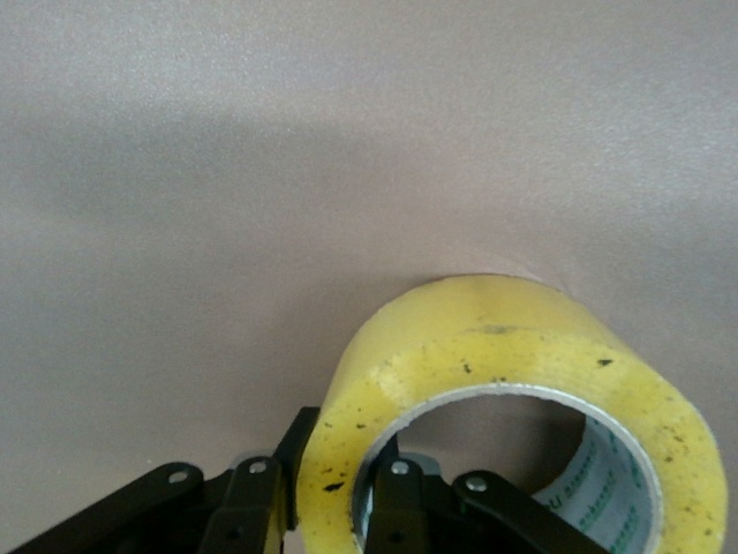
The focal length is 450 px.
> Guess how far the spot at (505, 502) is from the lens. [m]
approx. 0.103 m
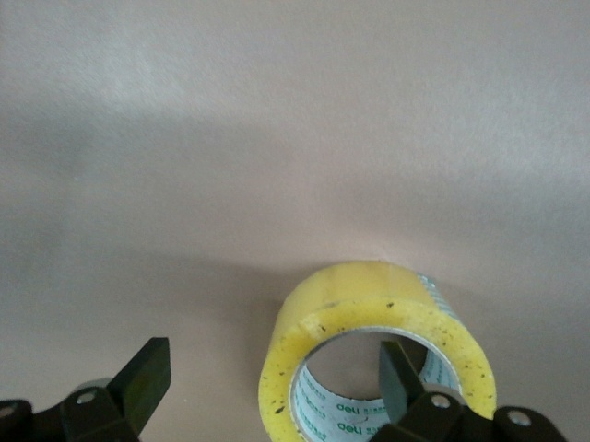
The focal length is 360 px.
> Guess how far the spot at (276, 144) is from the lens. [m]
approx. 0.188 m
